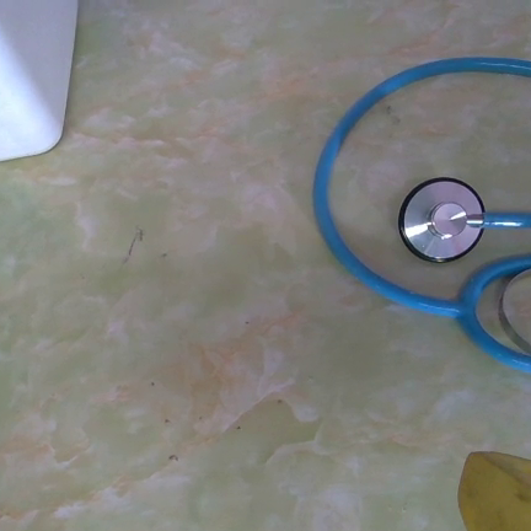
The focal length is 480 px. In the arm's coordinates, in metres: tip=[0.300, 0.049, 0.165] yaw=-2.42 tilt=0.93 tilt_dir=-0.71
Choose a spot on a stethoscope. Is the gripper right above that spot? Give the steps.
Stethoscope: at (444, 219)
Where the gripper would land: (279, 517)
Error right in the image ≈ 0.100 m
Error up in the image ≈ 0.141 m
Image right, in the arm's axes = (cos(yaw), sin(yaw)) = (cos(-2.42), sin(-2.42)) = (-0.751, -0.661)
Image up, in the arm's axes = (-sin(yaw), cos(yaw)) = (0.661, -0.751)
Move = error right × image right + error up × image up = 0.100 × (-0.751, -0.661) + 0.141 × (0.661, -0.751) = (0.018, -0.172) m
New position = tip + move = (0.300, 0.049) + (0.018, -0.172) = (0.318, -0.123) m
Distance to move = √(0.018² + (-0.172)²) = 0.173 m
Lined up (within 0.02 m)? 0.173 ≥ 0.02, so no
